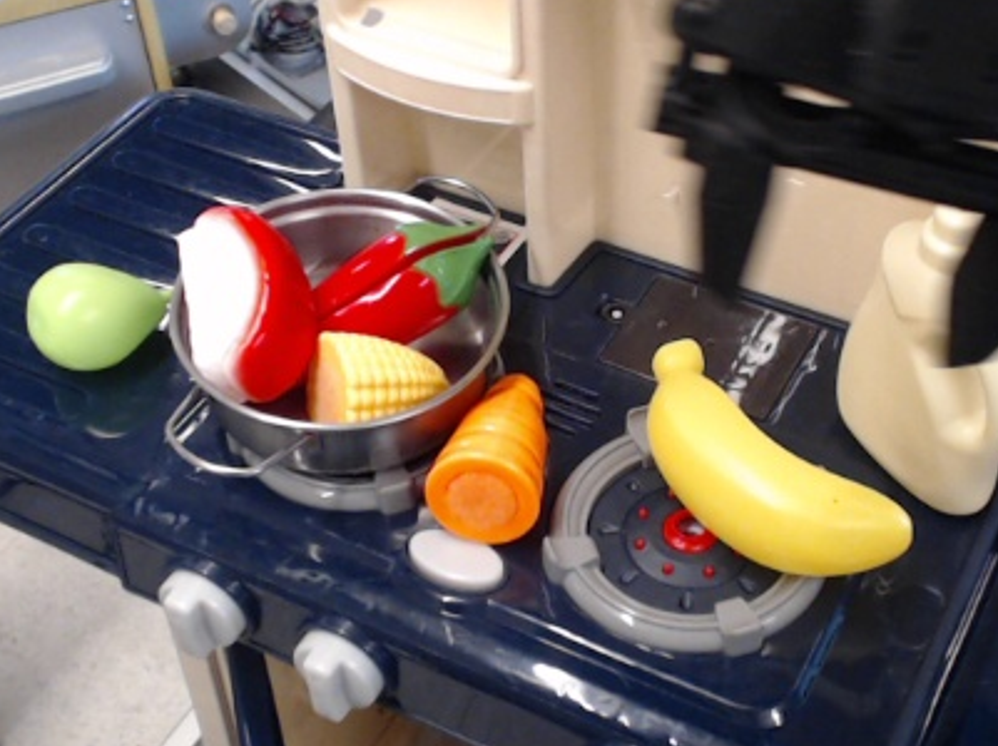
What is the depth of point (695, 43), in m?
0.279
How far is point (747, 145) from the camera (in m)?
0.286
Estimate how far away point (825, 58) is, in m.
0.278
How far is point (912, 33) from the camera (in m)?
0.261
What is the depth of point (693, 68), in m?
0.288
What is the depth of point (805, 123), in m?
0.294
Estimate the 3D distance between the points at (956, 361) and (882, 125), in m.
0.057
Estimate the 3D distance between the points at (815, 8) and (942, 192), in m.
0.044
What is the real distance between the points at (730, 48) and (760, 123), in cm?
1.6
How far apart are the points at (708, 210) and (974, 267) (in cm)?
6.4
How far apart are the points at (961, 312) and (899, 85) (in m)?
0.071
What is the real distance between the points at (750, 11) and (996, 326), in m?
0.083
